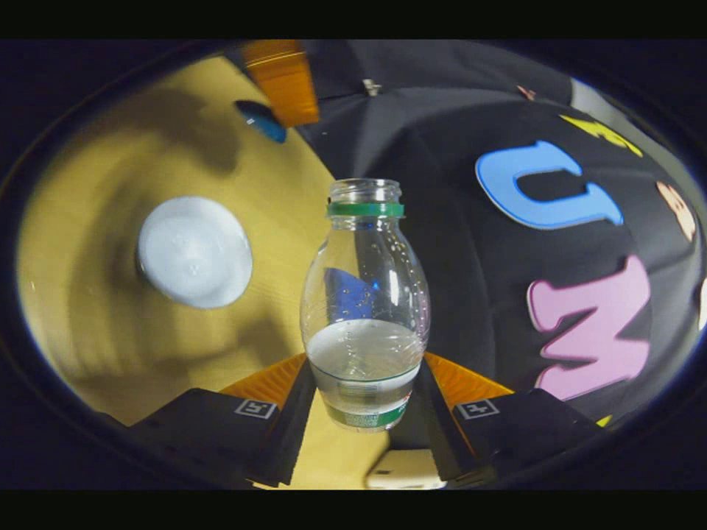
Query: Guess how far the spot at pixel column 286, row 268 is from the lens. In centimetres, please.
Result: 26 centimetres
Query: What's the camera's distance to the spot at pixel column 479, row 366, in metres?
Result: 0.34 metres
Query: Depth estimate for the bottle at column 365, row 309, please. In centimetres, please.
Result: 9 centimetres
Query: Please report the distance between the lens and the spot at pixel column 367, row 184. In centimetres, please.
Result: 9 centimetres
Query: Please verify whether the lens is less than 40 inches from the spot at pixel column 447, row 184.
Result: yes
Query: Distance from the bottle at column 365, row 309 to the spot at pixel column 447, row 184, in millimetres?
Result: 538 millimetres
